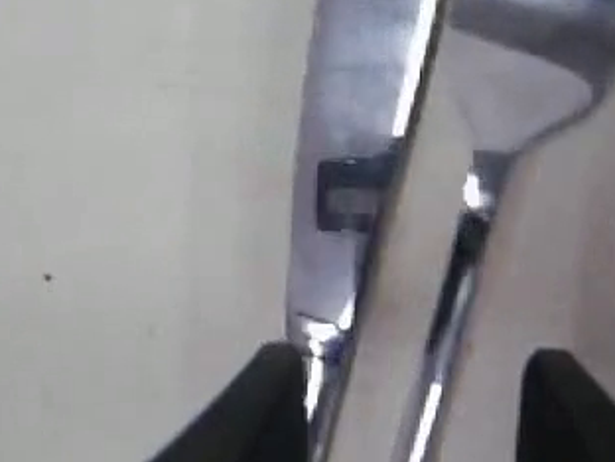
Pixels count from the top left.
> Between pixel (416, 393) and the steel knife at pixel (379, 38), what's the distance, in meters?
~0.055m
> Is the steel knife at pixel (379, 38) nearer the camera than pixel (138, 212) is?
Yep
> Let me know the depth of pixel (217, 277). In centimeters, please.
~15.9cm
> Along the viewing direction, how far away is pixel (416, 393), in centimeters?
~15.2cm
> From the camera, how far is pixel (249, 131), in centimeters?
~15.1cm
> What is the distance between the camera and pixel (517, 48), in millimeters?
~133mm
